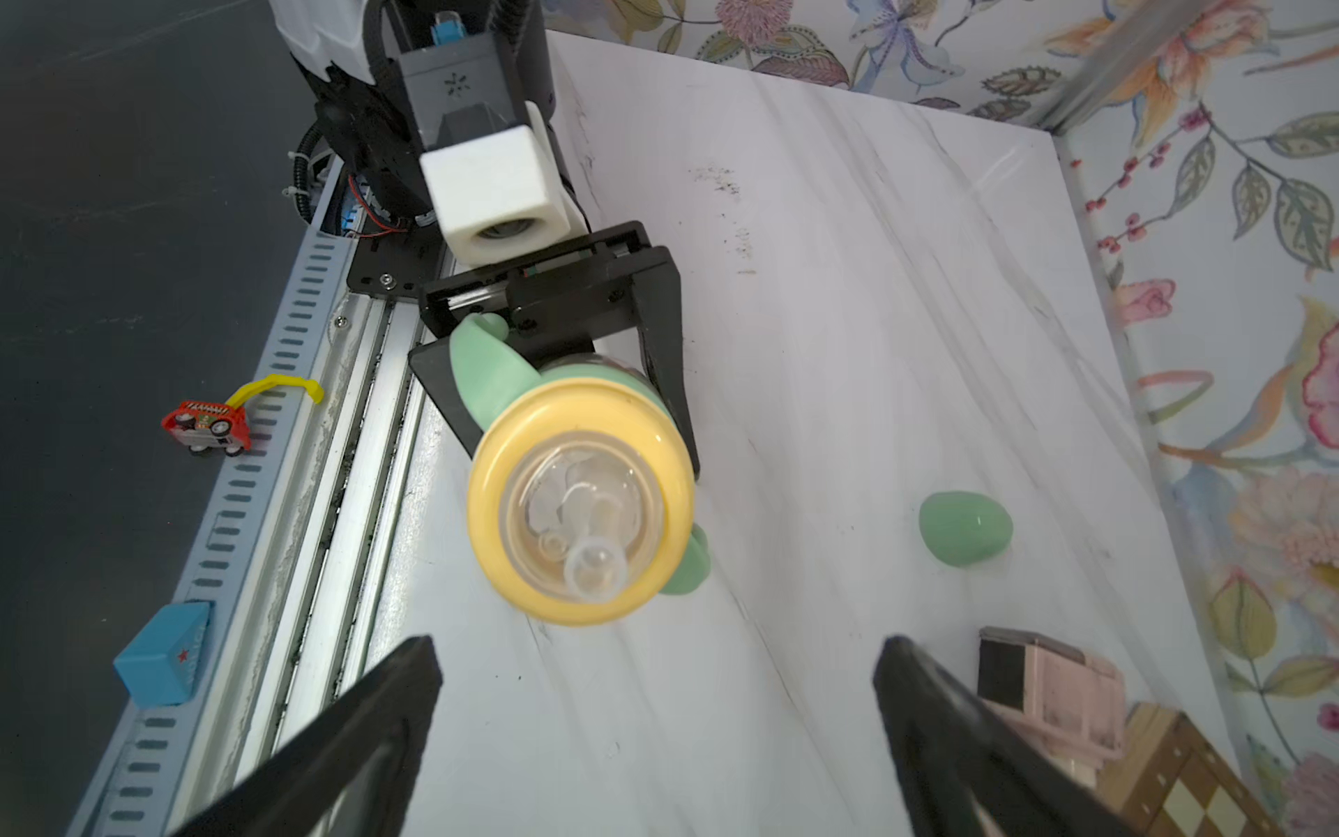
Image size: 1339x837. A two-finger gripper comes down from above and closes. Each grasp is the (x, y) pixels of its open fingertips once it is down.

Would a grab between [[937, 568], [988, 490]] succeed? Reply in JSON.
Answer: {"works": true}

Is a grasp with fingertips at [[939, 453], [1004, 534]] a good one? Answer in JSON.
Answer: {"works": false, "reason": "slips"}

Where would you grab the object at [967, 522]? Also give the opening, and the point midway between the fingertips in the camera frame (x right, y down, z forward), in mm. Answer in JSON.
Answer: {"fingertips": [[945, 481], [975, 578]], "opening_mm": 75, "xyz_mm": [260, 100, 398]}

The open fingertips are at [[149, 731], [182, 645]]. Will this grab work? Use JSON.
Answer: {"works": false, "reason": "finger_hits_object"}

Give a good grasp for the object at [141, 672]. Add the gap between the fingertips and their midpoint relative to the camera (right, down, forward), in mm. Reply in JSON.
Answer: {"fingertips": [[115, 647], [232, 657]], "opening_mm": 69, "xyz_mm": [-309, 151, 302]}

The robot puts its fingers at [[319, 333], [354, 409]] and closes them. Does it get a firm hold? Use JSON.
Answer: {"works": false, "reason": "misses"}

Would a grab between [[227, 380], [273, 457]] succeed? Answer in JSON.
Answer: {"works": true}

